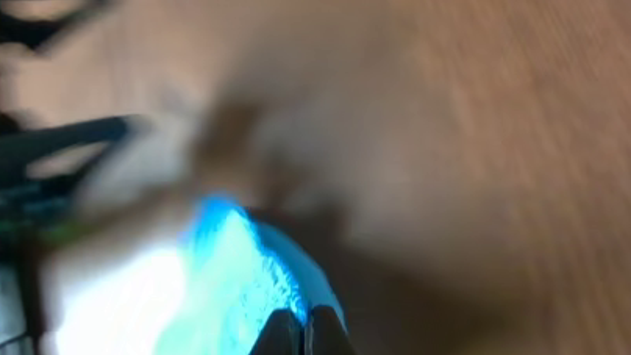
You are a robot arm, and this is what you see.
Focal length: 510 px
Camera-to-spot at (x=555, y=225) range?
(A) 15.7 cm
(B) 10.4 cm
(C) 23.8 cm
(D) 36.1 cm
D

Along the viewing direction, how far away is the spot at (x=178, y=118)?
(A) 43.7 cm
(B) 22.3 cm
A

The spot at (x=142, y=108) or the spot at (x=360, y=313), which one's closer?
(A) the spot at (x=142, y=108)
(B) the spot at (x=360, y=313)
B

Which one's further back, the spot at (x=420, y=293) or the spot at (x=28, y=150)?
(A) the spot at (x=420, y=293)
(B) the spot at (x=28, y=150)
A

